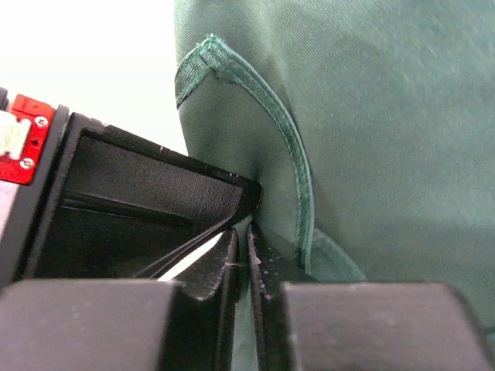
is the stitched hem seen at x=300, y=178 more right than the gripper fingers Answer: Yep
